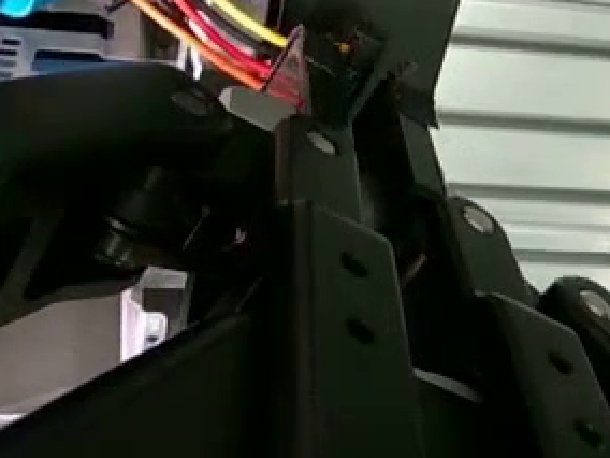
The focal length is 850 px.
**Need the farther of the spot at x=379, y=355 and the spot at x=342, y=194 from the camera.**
the spot at x=342, y=194

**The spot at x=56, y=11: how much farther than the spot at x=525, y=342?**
14.9 cm

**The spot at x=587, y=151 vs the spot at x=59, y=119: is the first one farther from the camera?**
yes

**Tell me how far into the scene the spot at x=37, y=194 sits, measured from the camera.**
9.2 cm

